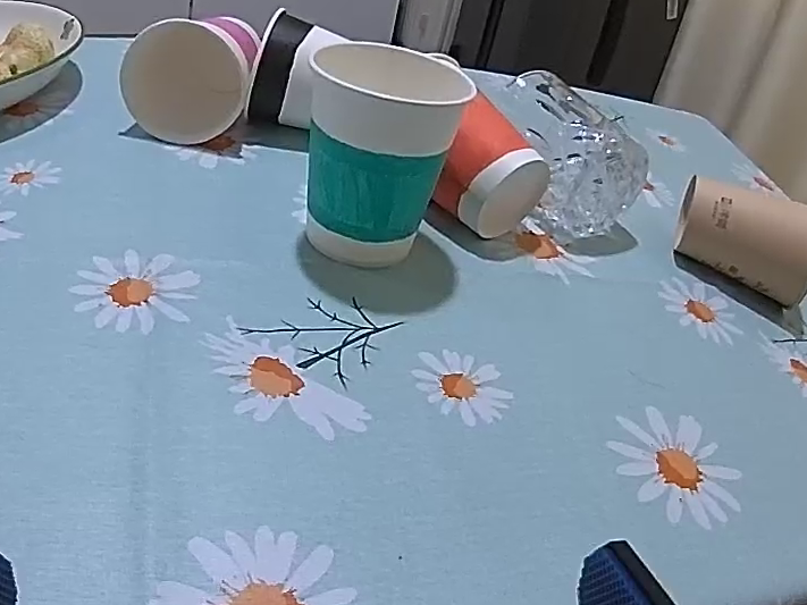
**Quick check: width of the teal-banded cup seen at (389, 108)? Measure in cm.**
Around 6.1 centimeters across.

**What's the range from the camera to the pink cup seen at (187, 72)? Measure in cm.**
37.7 centimeters.

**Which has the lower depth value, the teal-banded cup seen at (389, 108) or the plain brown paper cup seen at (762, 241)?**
Closer: the teal-banded cup

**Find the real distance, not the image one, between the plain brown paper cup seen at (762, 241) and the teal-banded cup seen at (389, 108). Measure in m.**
My estimate is 0.256 meters.

